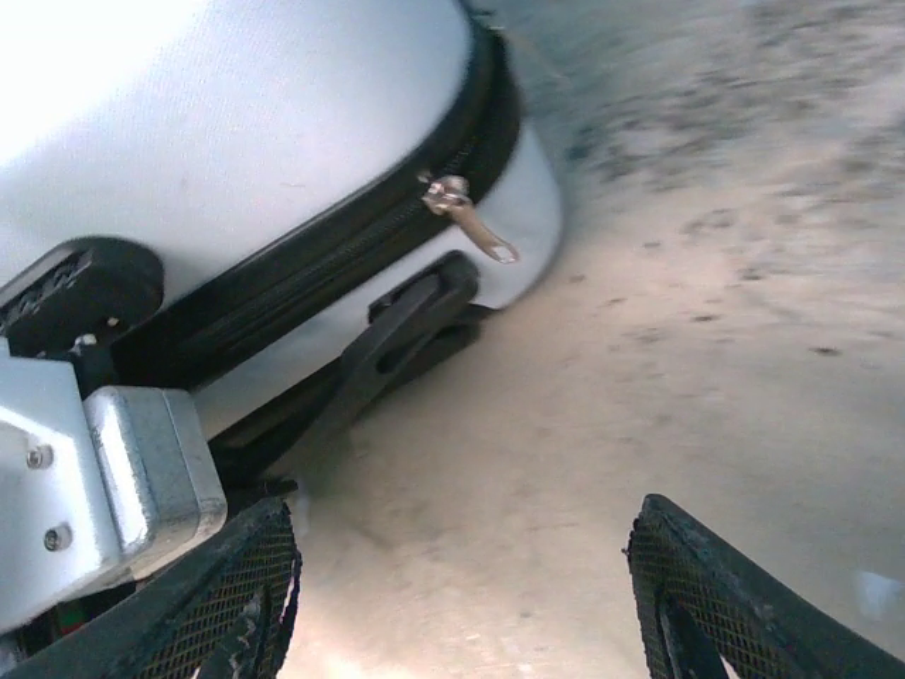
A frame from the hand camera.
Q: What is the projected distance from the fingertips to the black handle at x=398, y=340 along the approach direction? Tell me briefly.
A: 5 in more.
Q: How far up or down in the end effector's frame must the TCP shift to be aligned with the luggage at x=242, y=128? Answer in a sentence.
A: Move 2 in up.
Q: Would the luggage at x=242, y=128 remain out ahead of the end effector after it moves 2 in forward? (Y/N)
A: Y
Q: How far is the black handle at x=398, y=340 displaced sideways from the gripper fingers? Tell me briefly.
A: Best guess: 1 in left.
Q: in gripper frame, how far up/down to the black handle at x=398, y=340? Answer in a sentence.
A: Go 1 in down.
